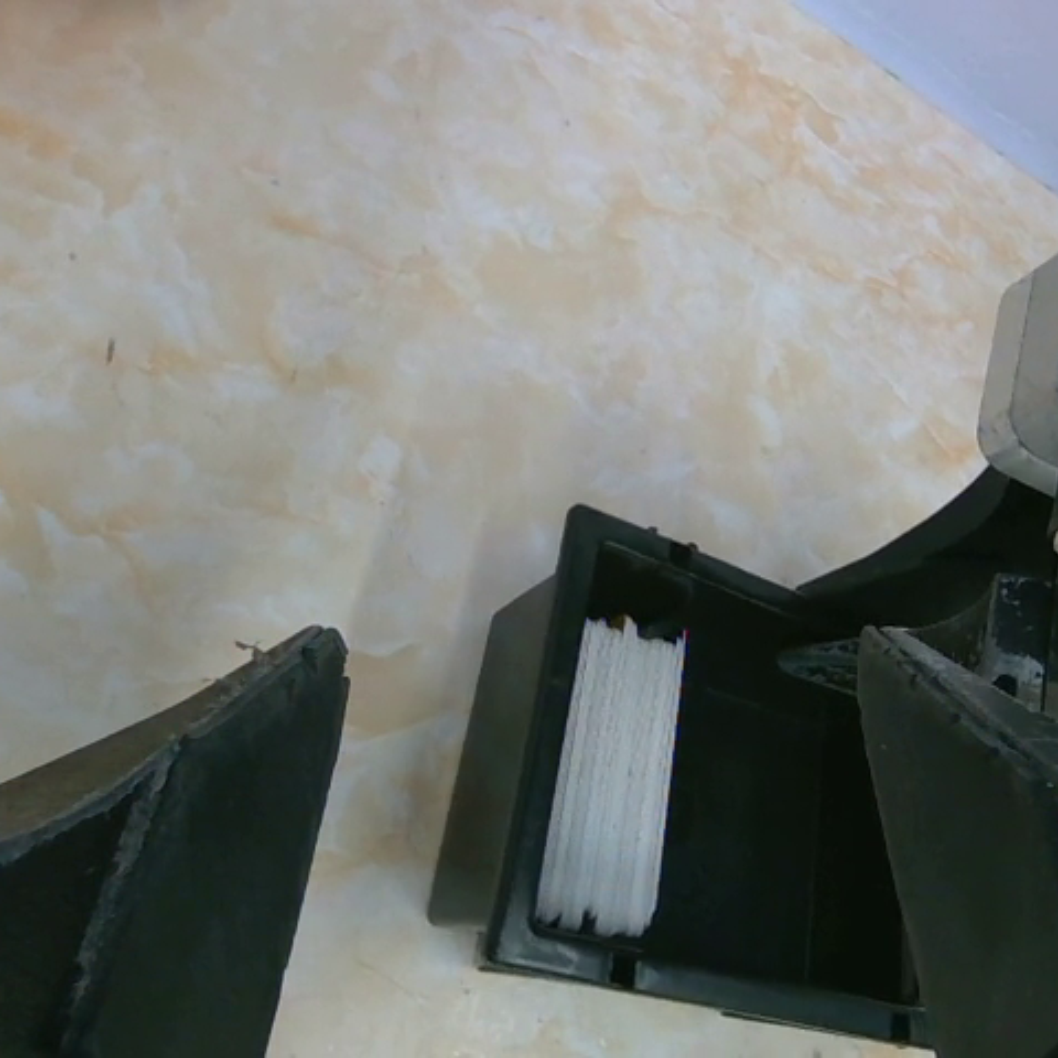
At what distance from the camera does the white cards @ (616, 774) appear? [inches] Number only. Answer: 10.1
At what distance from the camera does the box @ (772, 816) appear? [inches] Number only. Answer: 12.7
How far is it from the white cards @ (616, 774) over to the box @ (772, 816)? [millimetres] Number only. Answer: 91
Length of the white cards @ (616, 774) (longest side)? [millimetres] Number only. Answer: 80
